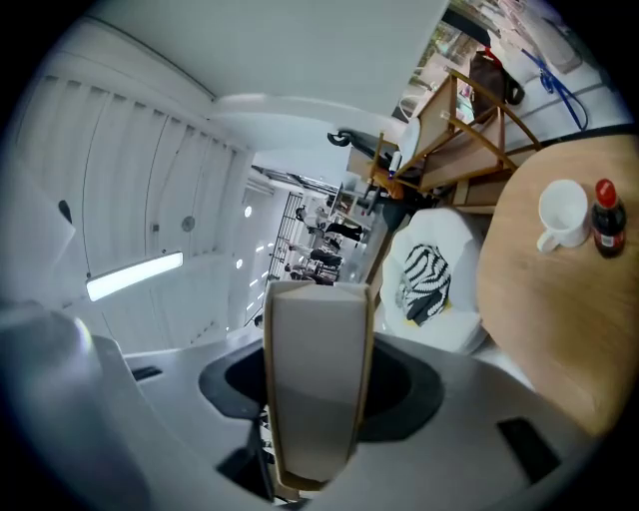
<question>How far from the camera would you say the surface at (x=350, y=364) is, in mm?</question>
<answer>Depth: 70mm.</answer>
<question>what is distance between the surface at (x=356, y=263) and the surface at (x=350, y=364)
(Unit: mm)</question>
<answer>My estimate is 2721mm.</answer>
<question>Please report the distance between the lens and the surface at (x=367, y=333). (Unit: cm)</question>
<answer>Somewhere near 7.1cm.</answer>
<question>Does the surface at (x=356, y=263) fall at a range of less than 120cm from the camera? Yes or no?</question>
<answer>no</answer>
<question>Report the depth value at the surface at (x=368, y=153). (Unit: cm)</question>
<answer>The camera is 92.1cm from the surface at (x=368, y=153).</answer>
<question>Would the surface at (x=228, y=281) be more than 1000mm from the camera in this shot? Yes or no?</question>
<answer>yes</answer>
